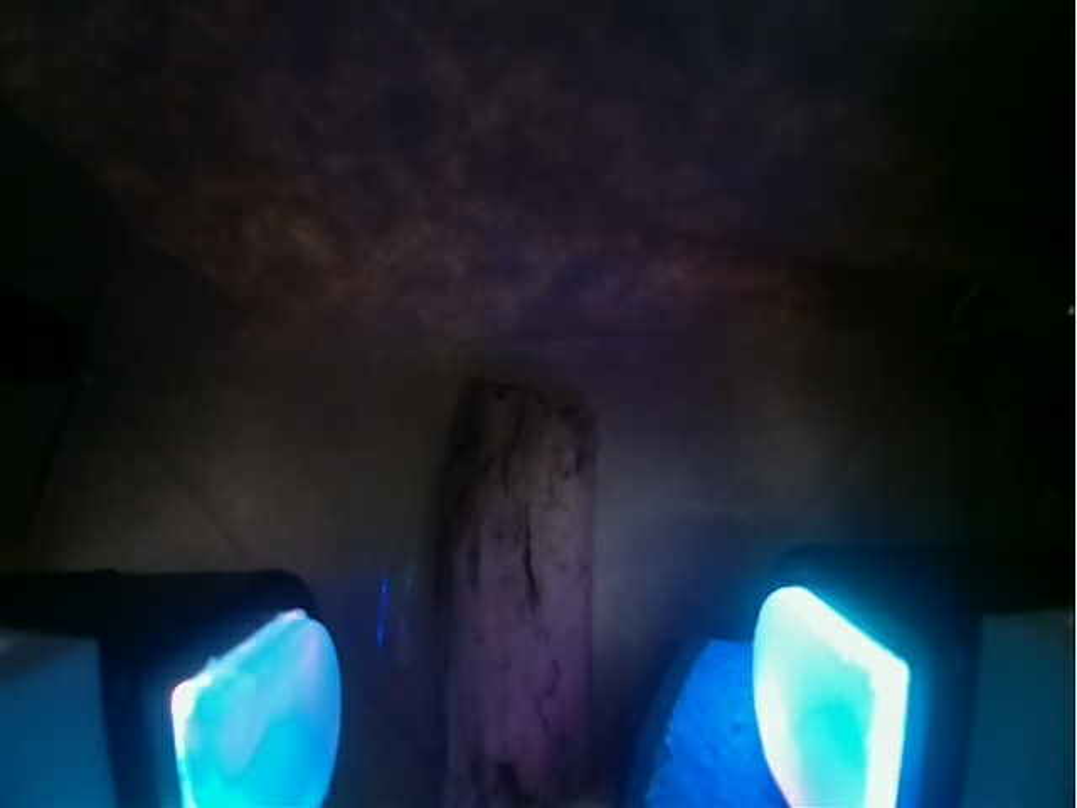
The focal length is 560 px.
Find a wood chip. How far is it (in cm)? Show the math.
Location: (514, 590)
Edges: (438, 591), (591, 595)
Span in pixels = √((591 - 438)² + (595 - 591)²) = 153 px
True span ≈ 2.1 cm
Depth = focal length · true span / span in pixels = 560 · 2.1 / 153 = 7.7 cm
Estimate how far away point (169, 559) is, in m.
0.08
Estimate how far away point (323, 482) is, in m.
0.09
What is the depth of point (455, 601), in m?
0.07
